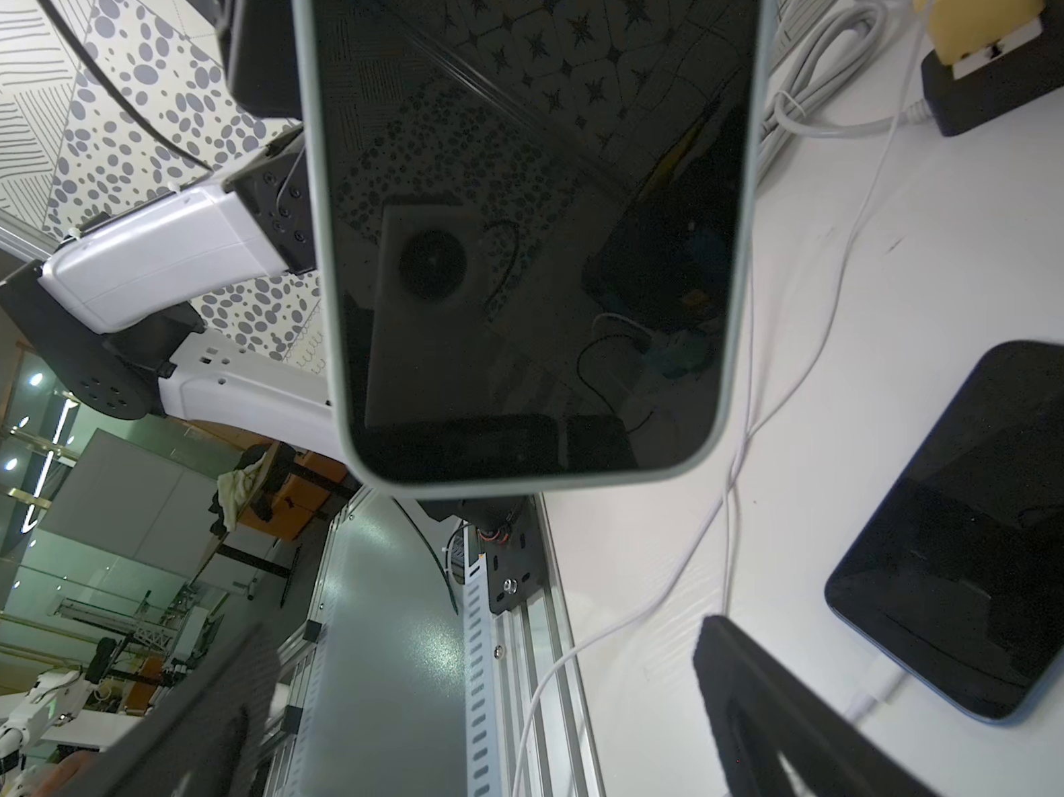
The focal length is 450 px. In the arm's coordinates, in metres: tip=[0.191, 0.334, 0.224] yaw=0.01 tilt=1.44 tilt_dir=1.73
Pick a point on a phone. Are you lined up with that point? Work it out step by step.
Phone: pixel (521, 230)
Where the gripper would land if it went straight down: below the picture
Gap right in the picture: about 0.057 m
Gap up in the picture: about 0.029 m
Picture right, in the arm's axes = (cos(yaw), sin(yaw)) = (cos(0.01), sin(0.01)) = (1.000, 0.010)
Picture up, in the arm's axes = (-sin(yaw), cos(yaw)) = (-0.010, 1.000)
Move = gap right * picture right + gap up * picture up = 0.057 * (1.000, 0.010) + 0.029 * (-0.010, 1.000) = (0.057, 0.030) m
Goal = tip + move = (0.191, 0.334) + (0.057, 0.030) = (0.248, 0.364) m
Length of the move = sqrt(0.057^2 + 0.030^2) = 0.064 m
Lined up (within 0.02 m)? 0.064 >= 0.02, so no
